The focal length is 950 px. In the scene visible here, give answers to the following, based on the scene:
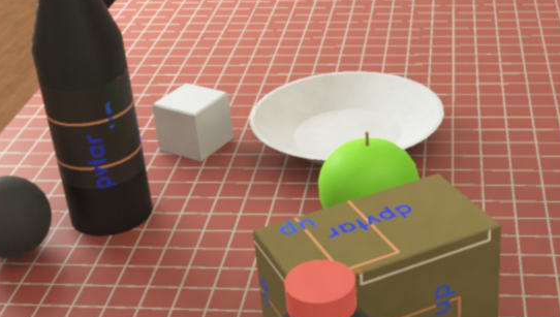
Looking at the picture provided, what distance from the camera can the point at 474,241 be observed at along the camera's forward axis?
51.7 centimetres

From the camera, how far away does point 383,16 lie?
1.009m

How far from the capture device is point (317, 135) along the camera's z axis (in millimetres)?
778

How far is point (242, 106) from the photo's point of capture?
84.6cm

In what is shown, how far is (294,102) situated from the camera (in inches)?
32.01

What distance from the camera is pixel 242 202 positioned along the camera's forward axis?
70.5 centimetres

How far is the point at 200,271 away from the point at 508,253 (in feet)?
0.673

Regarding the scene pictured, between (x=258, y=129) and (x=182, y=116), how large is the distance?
61mm

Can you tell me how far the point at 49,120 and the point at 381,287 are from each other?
0.275 metres

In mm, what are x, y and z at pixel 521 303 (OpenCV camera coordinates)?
(148, 89, 576)

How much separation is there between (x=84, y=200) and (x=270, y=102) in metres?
0.199

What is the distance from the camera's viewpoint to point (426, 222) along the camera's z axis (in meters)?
0.528

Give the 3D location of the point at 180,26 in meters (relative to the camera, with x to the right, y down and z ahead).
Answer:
(-0.107, -0.143, 1.029)

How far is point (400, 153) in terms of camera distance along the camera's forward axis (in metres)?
0.632
